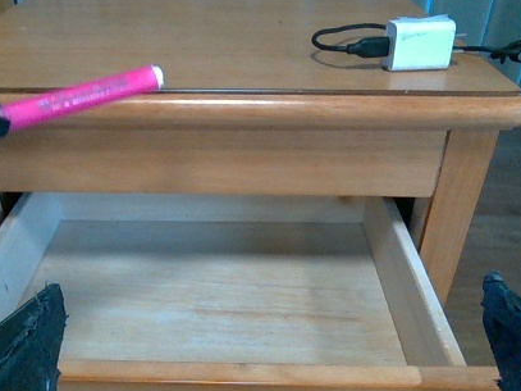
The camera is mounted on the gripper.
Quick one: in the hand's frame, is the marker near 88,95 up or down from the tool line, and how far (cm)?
2.4cm down

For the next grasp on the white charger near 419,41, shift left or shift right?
right

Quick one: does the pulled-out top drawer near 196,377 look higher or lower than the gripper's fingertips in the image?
lower

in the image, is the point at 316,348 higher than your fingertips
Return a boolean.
false

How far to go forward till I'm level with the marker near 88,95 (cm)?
17.8cm

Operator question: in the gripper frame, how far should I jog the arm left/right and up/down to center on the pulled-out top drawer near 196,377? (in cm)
2.3cm to the left and 15.6cm down

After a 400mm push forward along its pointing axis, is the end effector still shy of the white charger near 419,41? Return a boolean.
false

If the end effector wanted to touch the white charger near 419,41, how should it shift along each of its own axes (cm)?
14.2cm to the right, 3.2cm down and 31.8cm forward

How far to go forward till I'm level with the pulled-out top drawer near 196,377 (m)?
0.107m

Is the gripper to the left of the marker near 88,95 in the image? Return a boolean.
false

